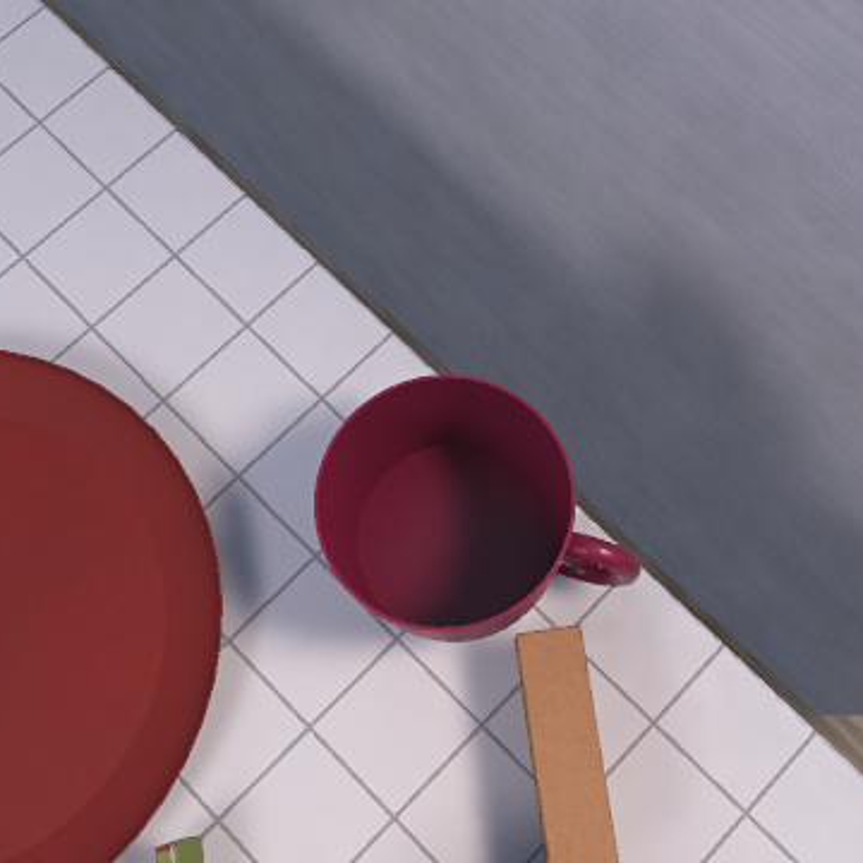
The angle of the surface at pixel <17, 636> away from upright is 90°.
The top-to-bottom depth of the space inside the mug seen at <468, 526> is 87 millimeters.
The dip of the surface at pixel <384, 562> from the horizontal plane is 0°.
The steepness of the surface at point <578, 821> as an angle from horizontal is 0°.
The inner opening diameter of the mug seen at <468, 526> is 93 millimeters.
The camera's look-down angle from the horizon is 74°.
